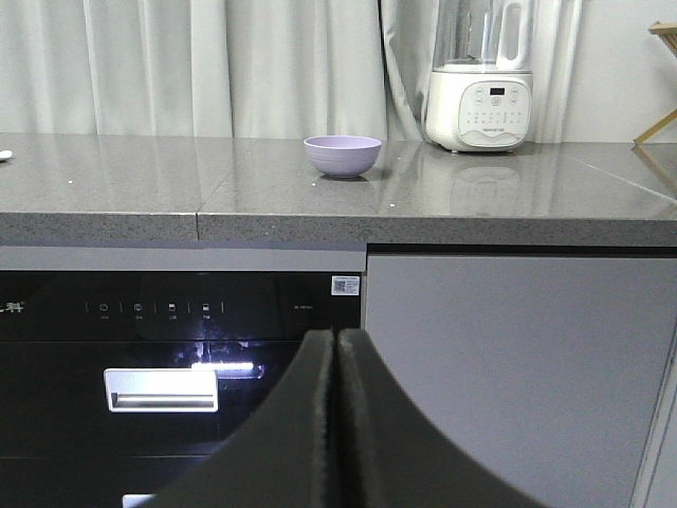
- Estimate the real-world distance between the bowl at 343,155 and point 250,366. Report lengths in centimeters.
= 36.2
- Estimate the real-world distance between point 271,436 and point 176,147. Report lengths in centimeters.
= 115.2
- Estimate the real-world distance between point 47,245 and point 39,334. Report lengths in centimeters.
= 14.6
